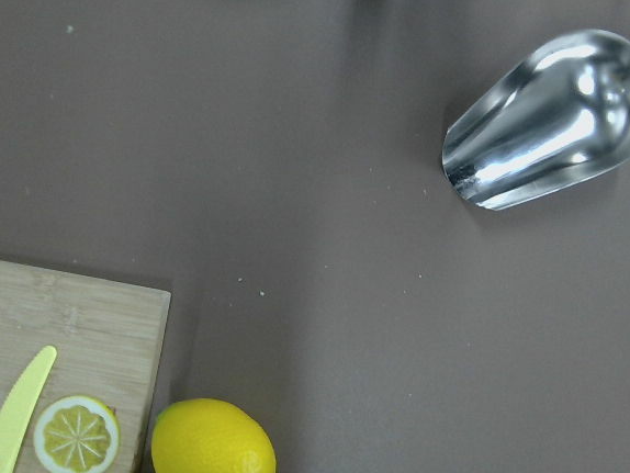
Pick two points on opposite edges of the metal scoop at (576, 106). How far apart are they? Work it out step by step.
Actual size: about 10.1 cm
Edges: (550, 40), (604, 173)
Apparent size = sqrt((604 - 550)^2 + (173 - 40)^2) = 144 px
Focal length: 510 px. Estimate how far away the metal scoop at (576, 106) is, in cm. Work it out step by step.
Distance from the camera = focal length * actual size / apparent size = 510 * 10.1 / 144 = 35.8 cm
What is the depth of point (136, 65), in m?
0.392
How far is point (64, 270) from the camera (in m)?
0.384
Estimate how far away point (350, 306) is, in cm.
38.4
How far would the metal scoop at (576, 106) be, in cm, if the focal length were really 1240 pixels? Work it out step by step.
Distance from the camera = focal length * actual size / apparent size = 1240 * 10.1 / 144 = 87.0 cm
